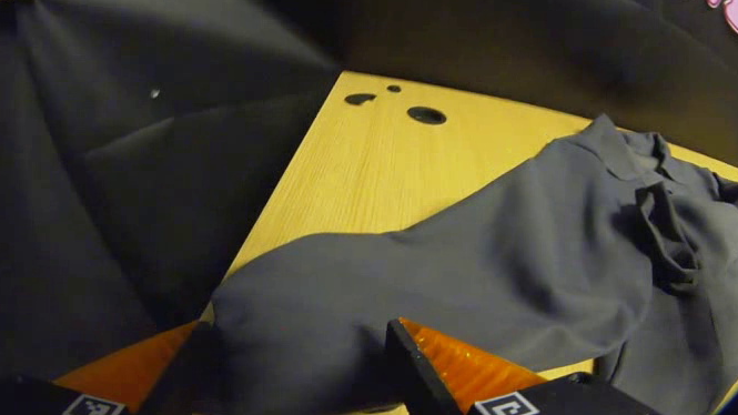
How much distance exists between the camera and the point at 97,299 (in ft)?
1.33

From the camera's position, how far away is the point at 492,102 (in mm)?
535

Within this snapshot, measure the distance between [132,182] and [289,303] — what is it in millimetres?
395

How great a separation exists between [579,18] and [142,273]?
2.669ft

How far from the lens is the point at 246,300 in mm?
187

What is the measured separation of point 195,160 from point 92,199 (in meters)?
0.17

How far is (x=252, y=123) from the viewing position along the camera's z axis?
51.9 cm

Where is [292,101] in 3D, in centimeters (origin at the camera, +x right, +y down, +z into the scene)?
(-12.0, -19.4, 53.8)

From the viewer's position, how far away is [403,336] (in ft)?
0.47

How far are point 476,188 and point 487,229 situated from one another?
96 millimetres

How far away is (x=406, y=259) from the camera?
0.24 m

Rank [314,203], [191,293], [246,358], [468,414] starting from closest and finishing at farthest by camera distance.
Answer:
[468,414]
[246,358]
[314,203]
[191,293]

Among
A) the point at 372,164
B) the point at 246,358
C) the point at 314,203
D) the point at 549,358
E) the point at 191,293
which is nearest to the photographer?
the point at 246,358

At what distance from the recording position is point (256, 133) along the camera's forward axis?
0.53 metres

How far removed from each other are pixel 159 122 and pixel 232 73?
0.14m

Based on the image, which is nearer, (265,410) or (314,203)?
(265,410)

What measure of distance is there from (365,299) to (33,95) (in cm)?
47.8

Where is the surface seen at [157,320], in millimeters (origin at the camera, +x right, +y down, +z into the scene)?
(-356, 239, 516)

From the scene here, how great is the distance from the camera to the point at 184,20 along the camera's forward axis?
0.38 metres

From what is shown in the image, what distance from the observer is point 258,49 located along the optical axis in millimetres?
461

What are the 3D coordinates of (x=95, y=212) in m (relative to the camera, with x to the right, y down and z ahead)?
(-0.387, 0.020, 0.402)

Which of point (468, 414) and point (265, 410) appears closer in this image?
point (468, 414)
